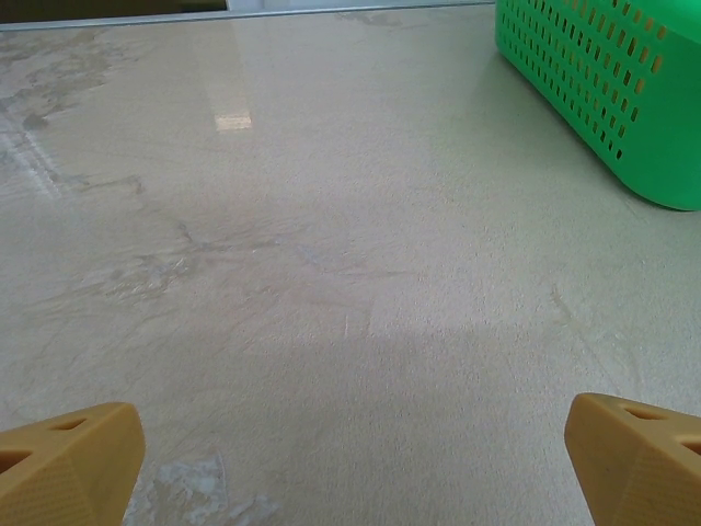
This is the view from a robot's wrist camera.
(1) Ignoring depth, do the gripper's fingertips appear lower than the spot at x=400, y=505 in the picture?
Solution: no
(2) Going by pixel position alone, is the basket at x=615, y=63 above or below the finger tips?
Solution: above
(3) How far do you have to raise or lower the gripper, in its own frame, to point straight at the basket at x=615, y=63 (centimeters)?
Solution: up by 6.8
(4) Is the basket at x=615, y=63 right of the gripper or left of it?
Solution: right
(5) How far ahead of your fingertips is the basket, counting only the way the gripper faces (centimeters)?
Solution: 14.8
